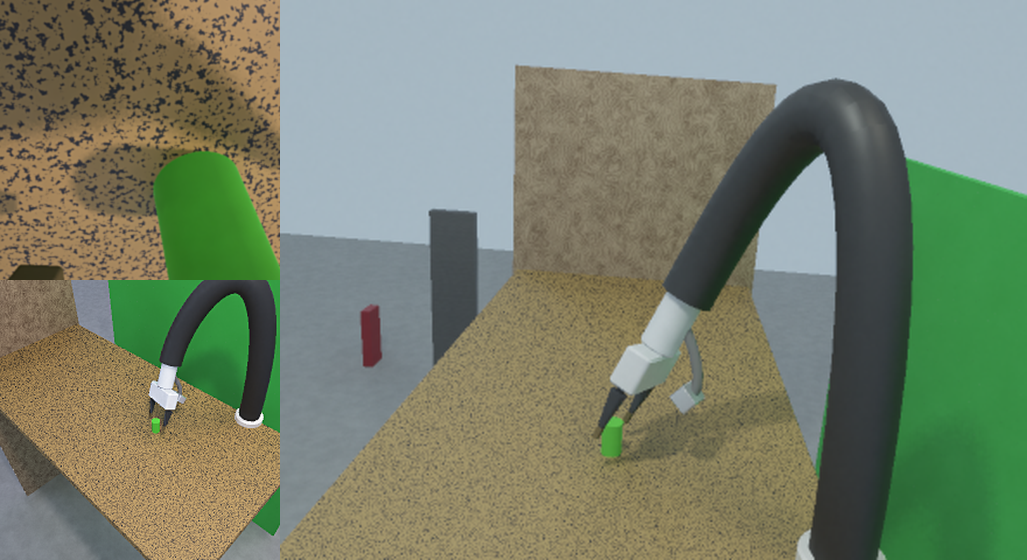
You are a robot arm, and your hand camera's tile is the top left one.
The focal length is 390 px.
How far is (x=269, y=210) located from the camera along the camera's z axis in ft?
0.415

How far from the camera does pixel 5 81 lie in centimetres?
9.1

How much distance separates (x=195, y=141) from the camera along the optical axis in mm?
105

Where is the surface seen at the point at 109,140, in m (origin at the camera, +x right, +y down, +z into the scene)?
(-0.007, 0.000, 0.103)

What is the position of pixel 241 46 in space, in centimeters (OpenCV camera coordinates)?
(2.4, -2.2, 9.0)

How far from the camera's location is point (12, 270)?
13.0cm

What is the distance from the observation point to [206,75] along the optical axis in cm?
9.4

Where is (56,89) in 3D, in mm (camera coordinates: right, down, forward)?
(-18, -11, 93)

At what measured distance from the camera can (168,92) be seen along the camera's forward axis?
3.76 inches

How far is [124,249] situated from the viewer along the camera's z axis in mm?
130

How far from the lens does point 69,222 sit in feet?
0.391

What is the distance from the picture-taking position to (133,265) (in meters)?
0.136
